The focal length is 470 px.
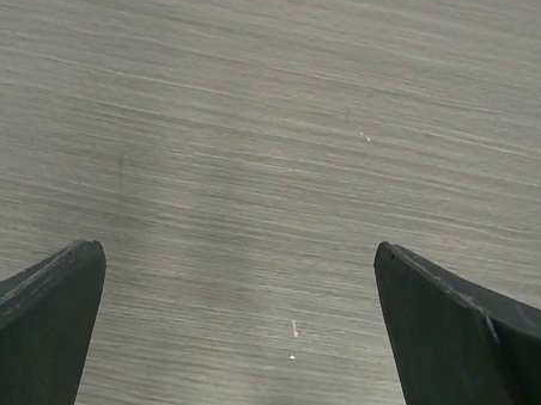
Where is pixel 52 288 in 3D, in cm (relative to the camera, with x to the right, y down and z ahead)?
(-5.2, 2.0, 10.8)

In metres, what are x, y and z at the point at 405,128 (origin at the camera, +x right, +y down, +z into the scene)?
(0.099, -0.055, 0.350)

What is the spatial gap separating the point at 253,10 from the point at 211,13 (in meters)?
0.032

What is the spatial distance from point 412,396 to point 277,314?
17.9 centimetres

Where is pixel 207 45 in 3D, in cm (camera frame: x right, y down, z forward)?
(-4.5, -11.3, 33.6)

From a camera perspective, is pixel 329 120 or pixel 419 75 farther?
pixel 419 75

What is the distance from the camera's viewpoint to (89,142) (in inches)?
11.87

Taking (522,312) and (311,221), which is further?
(311,221)

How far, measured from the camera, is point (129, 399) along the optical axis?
0.270 meters

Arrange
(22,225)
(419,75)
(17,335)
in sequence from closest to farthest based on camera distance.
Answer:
1. (17,335)
2. (22,225)
3. (419,75)

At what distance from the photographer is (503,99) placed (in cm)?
37.4

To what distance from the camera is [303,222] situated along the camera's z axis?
31.7cm

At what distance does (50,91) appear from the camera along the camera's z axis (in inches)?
12.01

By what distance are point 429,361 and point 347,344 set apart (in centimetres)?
19.8

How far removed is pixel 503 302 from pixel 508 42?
360 millimetres

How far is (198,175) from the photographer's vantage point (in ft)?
1.019

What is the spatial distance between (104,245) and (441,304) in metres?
0.231

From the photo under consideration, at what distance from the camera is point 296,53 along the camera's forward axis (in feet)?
1.143

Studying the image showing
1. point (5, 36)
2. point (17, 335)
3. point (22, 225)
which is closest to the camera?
point (17, 335)

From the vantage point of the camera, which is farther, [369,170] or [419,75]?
[419,75]

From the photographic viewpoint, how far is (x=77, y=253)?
0.130m

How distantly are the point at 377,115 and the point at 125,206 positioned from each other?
191 millimetres

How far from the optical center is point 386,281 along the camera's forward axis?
5.62 inches
